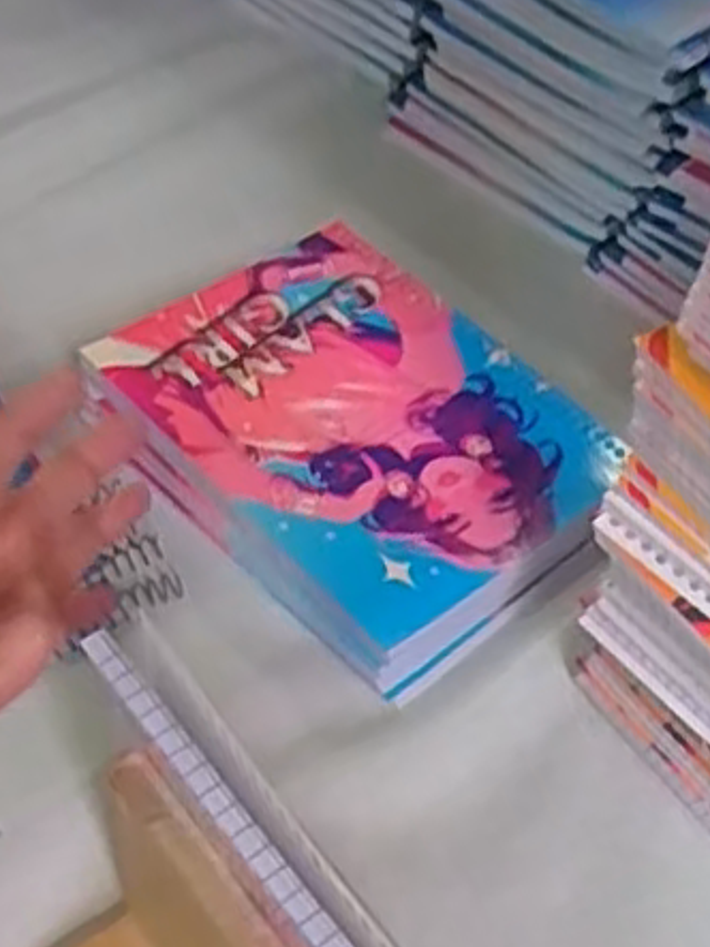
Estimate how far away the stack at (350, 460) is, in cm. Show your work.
Edge pixels: (145, 315), (492, 633)
Actual size ≈ 20.0 cm
Size in the image = √((492 - 145)² + (633 - 315)²) = 471 px
Focal length ≈ 1230 px
Depth = focal length × actual size / size in the image = 1230 × 20.0 / 471 = 52.2 cm
